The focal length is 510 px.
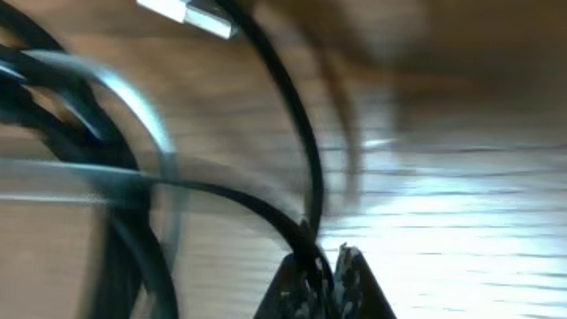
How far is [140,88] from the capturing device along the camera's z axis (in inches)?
5.96

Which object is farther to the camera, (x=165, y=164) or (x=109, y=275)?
(x=109, y=275)

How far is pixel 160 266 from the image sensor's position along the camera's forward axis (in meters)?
0.169

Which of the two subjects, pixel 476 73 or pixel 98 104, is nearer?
pixel 476 73

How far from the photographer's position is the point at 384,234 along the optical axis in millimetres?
134

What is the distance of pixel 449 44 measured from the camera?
0.112 metres

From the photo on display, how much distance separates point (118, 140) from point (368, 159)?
79 mm

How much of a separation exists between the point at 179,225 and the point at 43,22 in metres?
0.076

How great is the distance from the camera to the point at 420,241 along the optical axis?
0.427 feet

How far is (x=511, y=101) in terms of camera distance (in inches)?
4.36

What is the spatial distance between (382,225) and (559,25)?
64mm

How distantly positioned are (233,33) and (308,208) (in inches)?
2.01

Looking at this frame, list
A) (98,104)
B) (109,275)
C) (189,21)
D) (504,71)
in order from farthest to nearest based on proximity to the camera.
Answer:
1. (109,275)
2. (98,104)
3. (189,21)
4. (504,71)

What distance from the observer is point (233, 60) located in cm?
13.6

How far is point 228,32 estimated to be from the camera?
134mm

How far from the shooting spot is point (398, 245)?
0.133 m

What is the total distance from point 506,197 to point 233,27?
80 mm

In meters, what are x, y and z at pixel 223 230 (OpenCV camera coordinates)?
(-0.017, 0.021, 0.155)

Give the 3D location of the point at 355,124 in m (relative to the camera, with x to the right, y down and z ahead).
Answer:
(0.018, -0.009, 0.127)

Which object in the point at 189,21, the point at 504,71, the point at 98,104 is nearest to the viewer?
the point at 504,71

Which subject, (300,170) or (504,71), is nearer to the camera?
(504,71)

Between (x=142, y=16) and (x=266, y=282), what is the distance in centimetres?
8.5

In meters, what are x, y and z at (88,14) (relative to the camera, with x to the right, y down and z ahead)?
(-0.058, -0.043, 0.151)
